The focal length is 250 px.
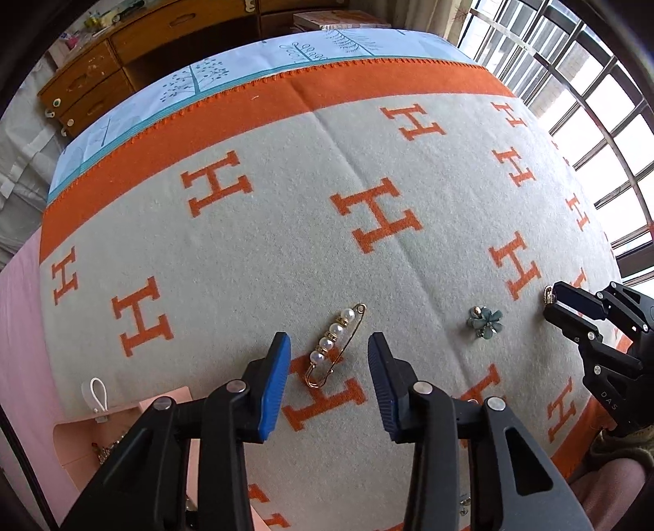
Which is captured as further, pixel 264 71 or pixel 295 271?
pixel 264 71

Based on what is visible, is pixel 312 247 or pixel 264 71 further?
pixel 264 71

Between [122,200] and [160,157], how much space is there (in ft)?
0.16

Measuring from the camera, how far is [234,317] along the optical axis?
0.451 feet

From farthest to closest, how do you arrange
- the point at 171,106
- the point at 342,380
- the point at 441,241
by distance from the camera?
the point at 171,106 > the point at 441,241 > the point at 342,380

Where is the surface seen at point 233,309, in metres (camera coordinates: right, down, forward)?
(-0.053, 0.019, 0.139)

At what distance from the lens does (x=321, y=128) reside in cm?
17.3

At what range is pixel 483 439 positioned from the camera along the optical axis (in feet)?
0.18

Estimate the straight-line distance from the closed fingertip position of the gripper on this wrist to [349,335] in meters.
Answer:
0.02

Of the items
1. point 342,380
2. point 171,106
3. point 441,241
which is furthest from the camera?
point 171,106

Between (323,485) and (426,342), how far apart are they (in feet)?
0.36

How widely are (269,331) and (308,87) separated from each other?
0.21 meters

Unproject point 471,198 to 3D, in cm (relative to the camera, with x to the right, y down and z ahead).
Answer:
(11.4, -6.1, 16.6)

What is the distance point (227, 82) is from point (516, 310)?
336mm

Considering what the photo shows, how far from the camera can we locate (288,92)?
18.4 cm

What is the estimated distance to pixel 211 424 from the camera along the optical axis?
0.06 meters

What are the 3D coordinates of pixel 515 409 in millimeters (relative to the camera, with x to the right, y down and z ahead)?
(143, 100, 129)

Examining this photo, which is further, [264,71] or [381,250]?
[264,71]

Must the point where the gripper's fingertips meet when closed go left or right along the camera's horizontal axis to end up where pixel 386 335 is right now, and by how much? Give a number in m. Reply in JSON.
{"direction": "right", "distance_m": 0.035}

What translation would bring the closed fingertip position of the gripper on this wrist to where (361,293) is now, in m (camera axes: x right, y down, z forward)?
(0.021, -0.025, 0.014)

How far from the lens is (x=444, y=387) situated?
0.436ft

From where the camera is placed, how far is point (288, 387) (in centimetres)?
13.0

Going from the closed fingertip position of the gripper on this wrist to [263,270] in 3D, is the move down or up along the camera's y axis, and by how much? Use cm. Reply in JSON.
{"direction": "up", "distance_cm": 3.8}

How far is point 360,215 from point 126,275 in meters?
0.17

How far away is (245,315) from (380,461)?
122 millimetres

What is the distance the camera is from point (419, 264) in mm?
151

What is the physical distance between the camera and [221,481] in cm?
4.2
